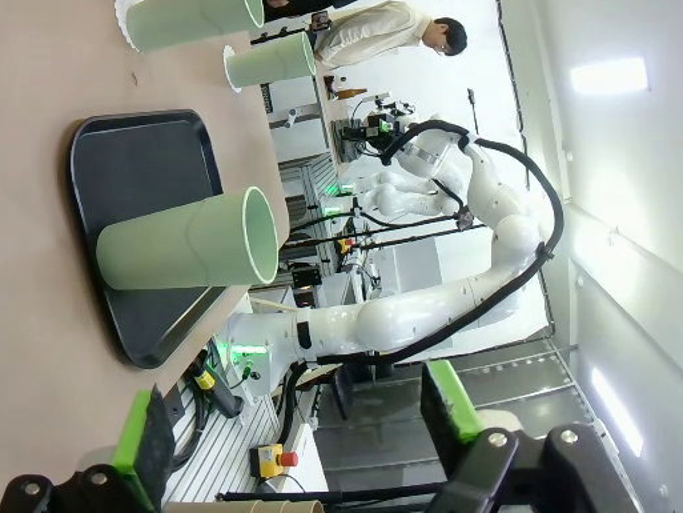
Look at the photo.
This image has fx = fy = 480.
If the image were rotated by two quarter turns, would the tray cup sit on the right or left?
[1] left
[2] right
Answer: 2
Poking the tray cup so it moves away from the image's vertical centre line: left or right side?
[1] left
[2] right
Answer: 2
